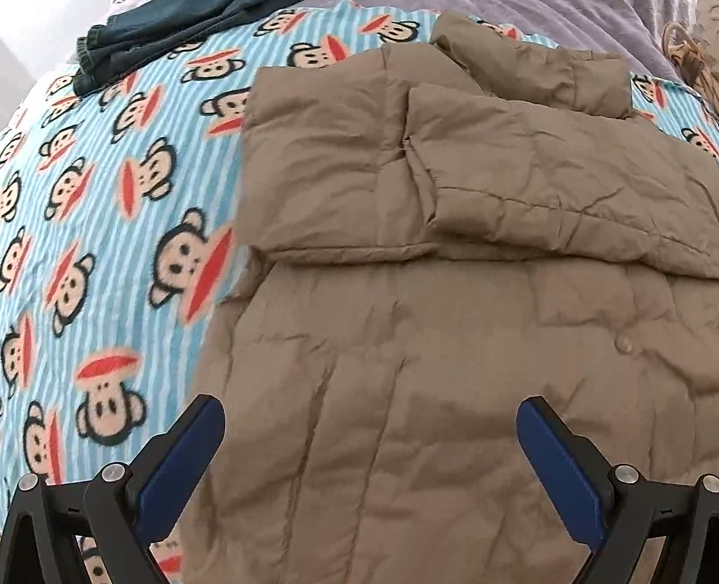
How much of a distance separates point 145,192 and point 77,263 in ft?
0.304

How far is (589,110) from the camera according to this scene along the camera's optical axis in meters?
0.265

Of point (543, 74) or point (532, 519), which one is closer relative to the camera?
point (532, 519)

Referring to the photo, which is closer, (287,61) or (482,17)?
(287,61)

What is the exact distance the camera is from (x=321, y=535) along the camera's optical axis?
0.519 ft

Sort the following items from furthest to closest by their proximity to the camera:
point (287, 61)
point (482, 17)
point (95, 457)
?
point (482, 17) > point (287, 61) > point (95, 457)

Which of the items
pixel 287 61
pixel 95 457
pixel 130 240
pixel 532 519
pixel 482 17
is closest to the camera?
pixel 532 519

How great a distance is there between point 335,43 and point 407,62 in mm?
125

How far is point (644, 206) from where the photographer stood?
20.3 cm

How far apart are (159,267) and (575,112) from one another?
37.6 cm

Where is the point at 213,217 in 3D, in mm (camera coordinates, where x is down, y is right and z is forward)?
(-58, -113, 252)

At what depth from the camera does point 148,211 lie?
25.6 cm

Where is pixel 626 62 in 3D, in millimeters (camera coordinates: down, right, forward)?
(-276, 316, 257)

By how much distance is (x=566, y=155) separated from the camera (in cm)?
21.4

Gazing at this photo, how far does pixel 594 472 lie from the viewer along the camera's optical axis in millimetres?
61

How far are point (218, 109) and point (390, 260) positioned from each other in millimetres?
239

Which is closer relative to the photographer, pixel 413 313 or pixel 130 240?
pixel 413 313

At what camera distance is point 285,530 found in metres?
0.160

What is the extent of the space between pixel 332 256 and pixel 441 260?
0.065 metres

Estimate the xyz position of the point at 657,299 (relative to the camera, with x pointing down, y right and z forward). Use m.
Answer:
(0.005, 0.229, 0.199)

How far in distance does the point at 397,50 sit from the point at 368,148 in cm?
14.0

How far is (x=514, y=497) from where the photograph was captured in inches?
6.14

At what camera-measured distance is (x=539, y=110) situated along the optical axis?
0.236 m
